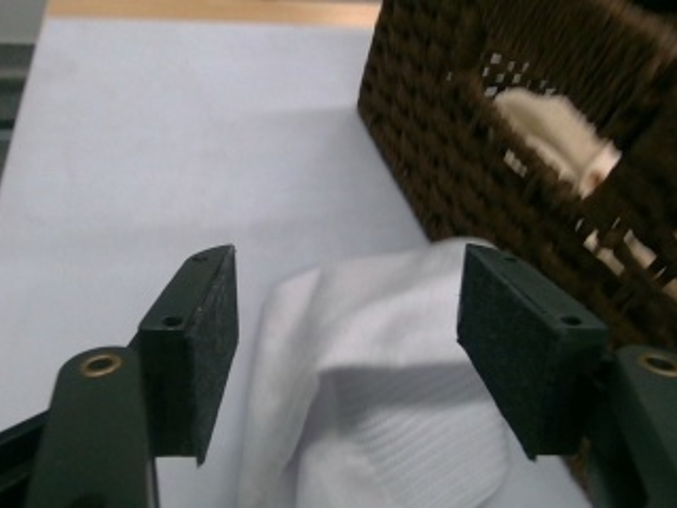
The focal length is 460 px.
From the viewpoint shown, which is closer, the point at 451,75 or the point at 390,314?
the point at 390,314

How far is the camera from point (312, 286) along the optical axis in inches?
7.95

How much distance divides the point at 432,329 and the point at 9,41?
1506mm

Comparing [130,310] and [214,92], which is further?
[214,92]

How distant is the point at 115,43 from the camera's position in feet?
0.990

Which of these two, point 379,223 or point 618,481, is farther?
point 379,223

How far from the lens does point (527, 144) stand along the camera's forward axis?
0.568 feet

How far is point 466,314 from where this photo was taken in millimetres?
101

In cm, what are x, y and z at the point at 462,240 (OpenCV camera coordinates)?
(5.4, -0.6, 20.8)

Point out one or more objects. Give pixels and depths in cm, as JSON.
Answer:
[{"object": "sock", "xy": [383, 390], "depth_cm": 16.8}, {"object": "basket wall", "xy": [576, 96], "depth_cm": 14.8}]

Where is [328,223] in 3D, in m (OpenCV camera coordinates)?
(-0.005, -0.015, 0.231)

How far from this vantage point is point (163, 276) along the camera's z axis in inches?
7.56

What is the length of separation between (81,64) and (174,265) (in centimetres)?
17.7

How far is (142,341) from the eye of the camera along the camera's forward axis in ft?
0.223

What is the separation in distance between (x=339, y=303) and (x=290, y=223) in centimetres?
5.5

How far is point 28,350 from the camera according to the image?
0.525 feet

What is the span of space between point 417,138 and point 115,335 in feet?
0.549

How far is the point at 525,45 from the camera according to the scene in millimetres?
163
